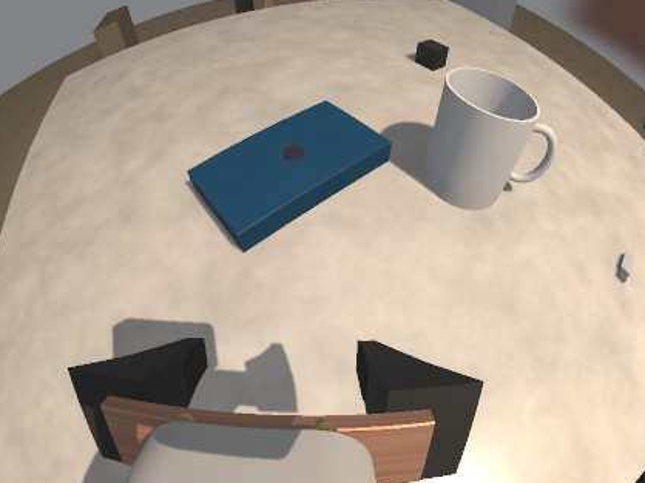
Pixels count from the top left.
Tell the distance of the fingers tips to the box at pixel (280, 182).
(A) 12.5 centimetres (B) 8.0 centimetres (C) 19.5 centimetres
(C)
What's the z-distance of the mug from the camera?
(A) 38.5 centimetres (B) 23.2 centimetres
(B)
How much do I need to move up or down, in my own frame, to center the gripper on the mug?
(A) up: 11.0 centimetres (B) down: 11.0 centimetres
(A)
How far does the hand need to go straight ahead to be even with the plug?
(A) 27.5 centimetres (B) 12.6 centimetres (C) 60.1 centimetres
(B)
gap between jaw tips and the coin?
(A) 65.1 centimetres (B) 38.7 centimetres (C) 109.5 centimetres (D) 23.0 centimetres
(D)
On which side, left or right, of the fingers is the mug?
(A) left (B) right
(B)
Point (366, 275), left or right of the fingertips, and how much?
(A) left: 5.6 centimetres (B) right: 5.6 centimetres
(B)
